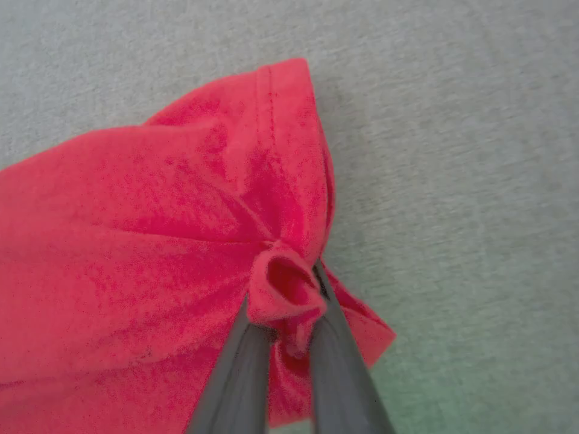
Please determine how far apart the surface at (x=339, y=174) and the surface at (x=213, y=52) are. roughly 85 millimetres
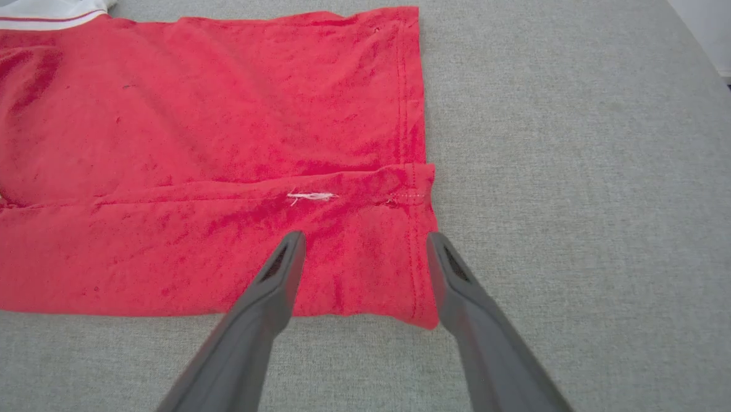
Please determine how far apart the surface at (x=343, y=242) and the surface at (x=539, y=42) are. roughly 231 millimetres
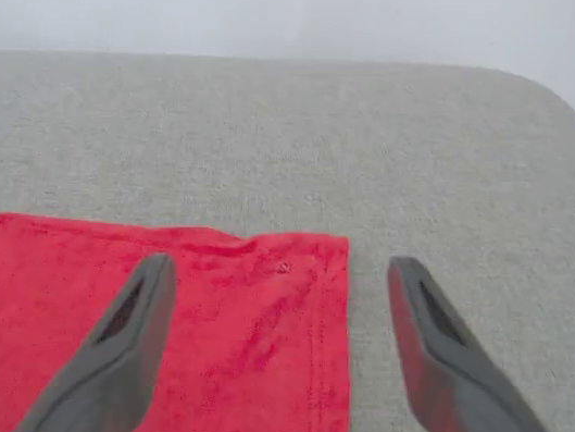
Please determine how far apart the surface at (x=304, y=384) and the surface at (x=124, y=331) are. roughly 161 millimetres
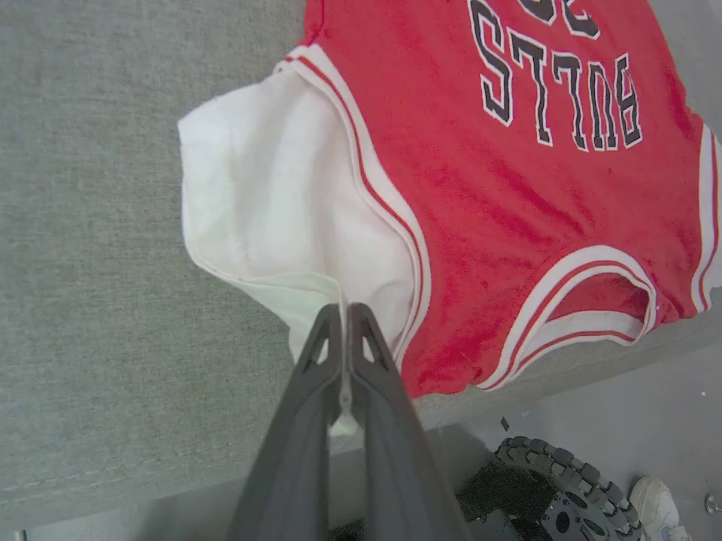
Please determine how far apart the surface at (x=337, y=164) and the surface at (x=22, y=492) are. roughly 165 millimetres
